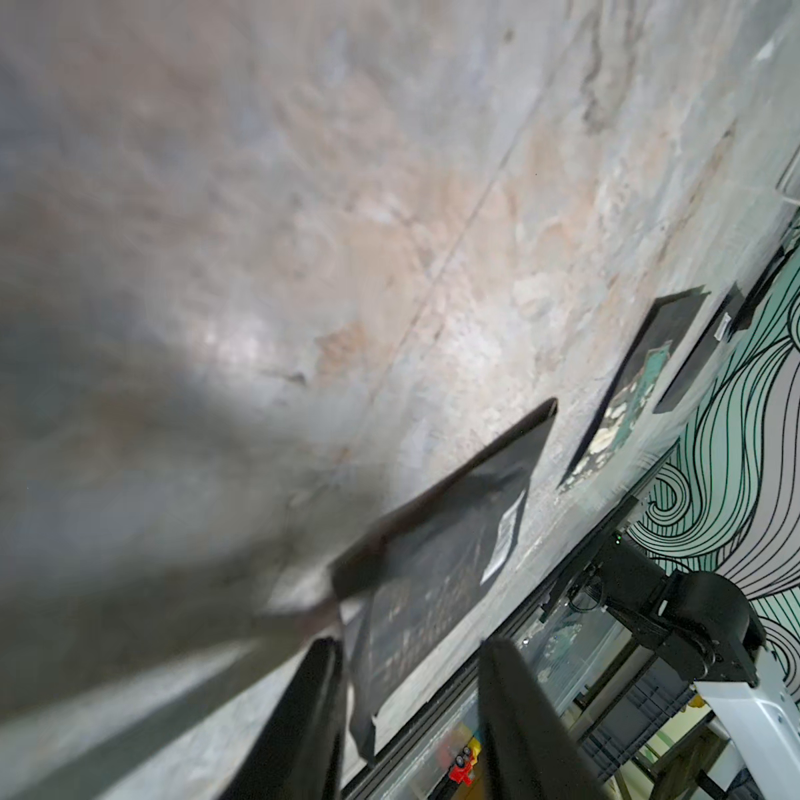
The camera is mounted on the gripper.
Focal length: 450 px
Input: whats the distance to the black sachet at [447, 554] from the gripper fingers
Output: approximately 1.0 inches
